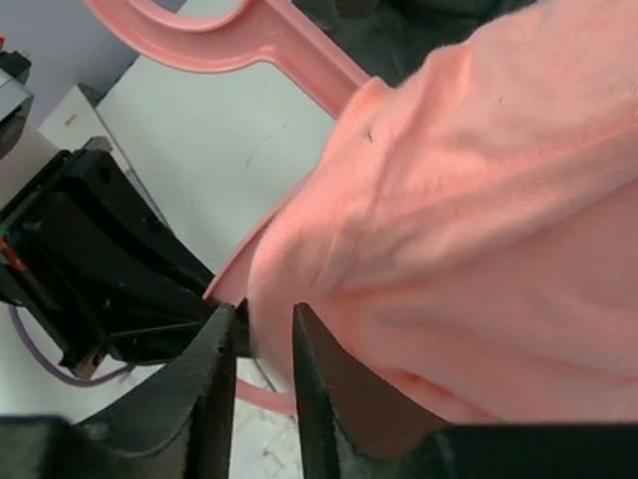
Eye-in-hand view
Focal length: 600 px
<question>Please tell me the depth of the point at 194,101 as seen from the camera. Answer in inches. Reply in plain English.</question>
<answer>Seen from the camera, the point at 194,101 lies at a depth of 27.3 inches.</answer>
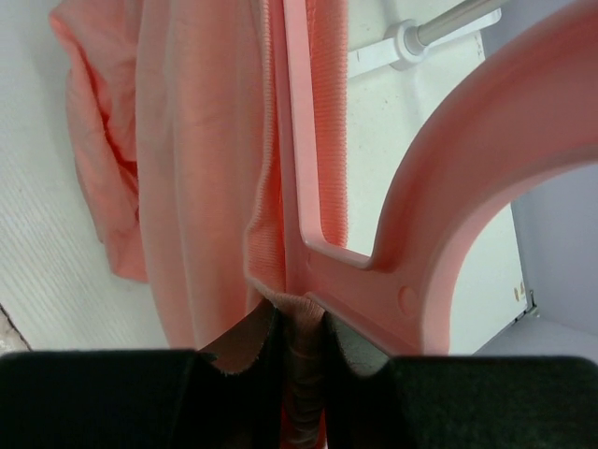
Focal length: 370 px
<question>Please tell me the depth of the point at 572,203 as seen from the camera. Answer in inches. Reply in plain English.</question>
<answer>Seen from the camera, the point at 572,203 lies at a depth of 23.6 inches.</answer>
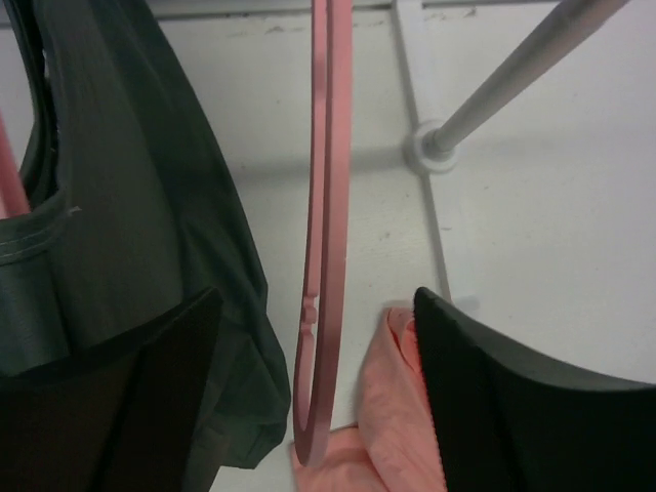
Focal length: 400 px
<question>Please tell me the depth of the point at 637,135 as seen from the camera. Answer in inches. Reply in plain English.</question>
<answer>Seen from the camera, the point at 637,135 lies at a depth of 19.0 inches.</answer>
